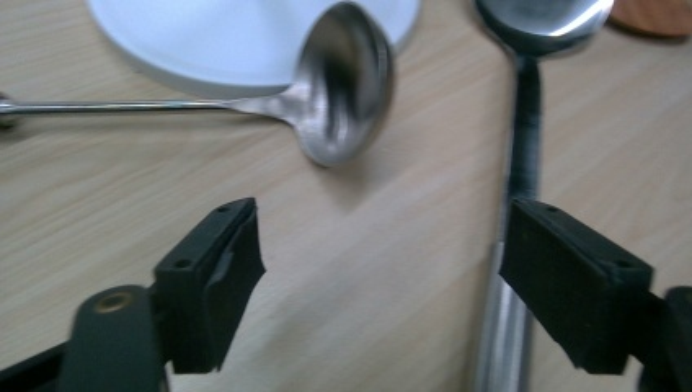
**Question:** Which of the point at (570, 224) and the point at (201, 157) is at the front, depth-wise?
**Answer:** Should be the point at (570, 224).

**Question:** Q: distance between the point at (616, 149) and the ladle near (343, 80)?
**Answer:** I get 16.3 cm.

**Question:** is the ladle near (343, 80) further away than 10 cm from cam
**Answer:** yep

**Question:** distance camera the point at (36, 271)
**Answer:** About 14.4 cm from the camera.

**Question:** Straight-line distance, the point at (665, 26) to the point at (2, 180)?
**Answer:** Roughly 41.0 cm.

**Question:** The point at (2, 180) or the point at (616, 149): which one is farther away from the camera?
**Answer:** That's the point at (616, 149).

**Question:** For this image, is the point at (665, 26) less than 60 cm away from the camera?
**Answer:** yep

